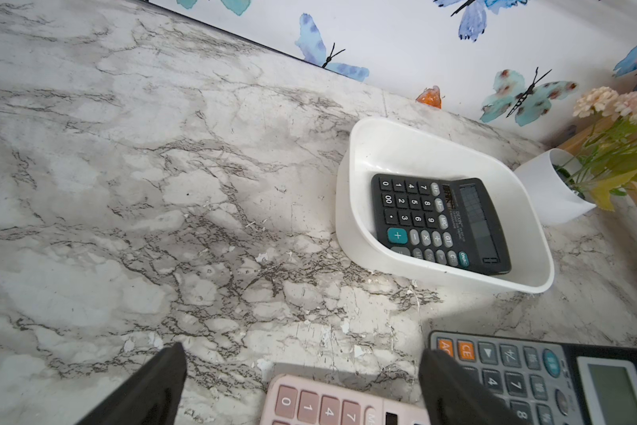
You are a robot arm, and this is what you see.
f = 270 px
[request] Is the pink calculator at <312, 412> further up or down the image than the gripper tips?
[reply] Down
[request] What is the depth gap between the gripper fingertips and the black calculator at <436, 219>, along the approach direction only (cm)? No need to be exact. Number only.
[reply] 20
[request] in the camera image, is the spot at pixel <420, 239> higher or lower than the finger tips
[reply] Higher
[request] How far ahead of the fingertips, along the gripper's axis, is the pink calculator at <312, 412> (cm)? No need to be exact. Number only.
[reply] 6
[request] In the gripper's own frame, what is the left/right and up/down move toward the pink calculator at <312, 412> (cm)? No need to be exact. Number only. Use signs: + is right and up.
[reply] (1, -14)
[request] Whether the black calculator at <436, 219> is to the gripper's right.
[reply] Yes
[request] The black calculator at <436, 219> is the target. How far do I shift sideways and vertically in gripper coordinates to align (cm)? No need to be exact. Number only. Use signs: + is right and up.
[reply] (15, -6)
